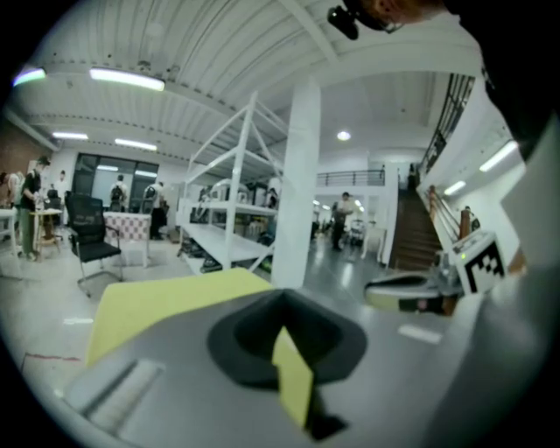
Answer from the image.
Of the spot at pixel (160, 234) and the spot at pixel (223, 192), the more distant from the viewpoint is the spot at pixel (160, 234).
In the depth comparison of the spot at pixel (278, 248) and the spot at pixel (396, 264), the closer one is the spot at pixel (278, 248).
Between the spot at pixel (322, 196) and the spot at pixel (239, 130), the greater distance from the camera belongs to the spot at pixel (322, 196).
Looking through the camera, the spot at pixel (265, 173) is about 1.4 m away.
The distance from the spot at pixel (160, 234) to the spot at pixel (239, 130) is 4.1 m.
